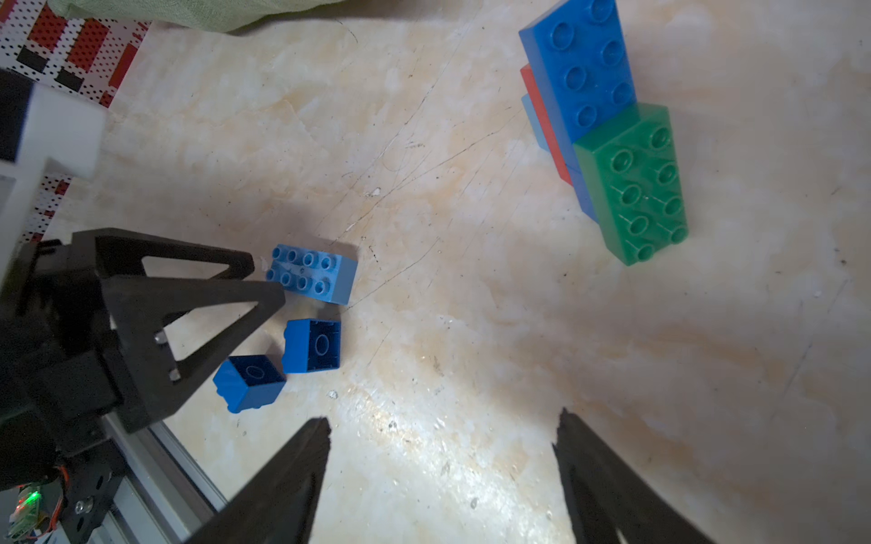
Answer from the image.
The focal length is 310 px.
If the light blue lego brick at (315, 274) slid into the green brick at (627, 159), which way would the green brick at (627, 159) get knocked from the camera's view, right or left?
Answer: right
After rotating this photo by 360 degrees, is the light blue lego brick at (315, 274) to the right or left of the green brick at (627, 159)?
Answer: left
